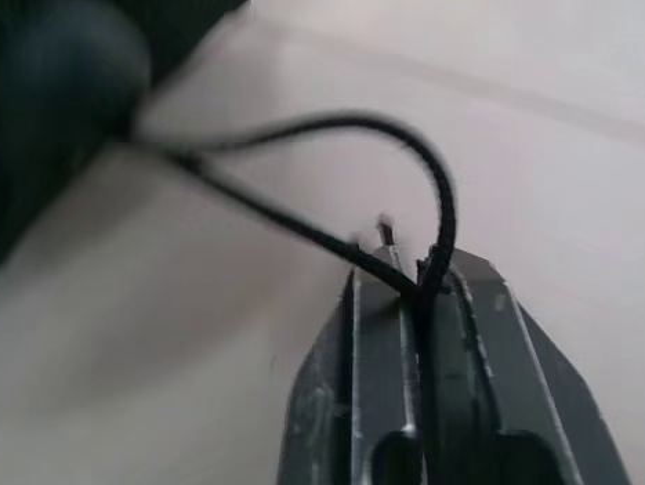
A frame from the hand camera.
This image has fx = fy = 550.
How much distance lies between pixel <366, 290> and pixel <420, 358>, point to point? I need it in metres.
0.012 metres.

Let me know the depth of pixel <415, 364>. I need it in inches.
2.6 inches.

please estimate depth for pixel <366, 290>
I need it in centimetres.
7.5 centimetres.

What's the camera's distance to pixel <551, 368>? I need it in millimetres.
64 millimetres.

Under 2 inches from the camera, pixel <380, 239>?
No.

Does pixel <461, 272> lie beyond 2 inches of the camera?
Yes.

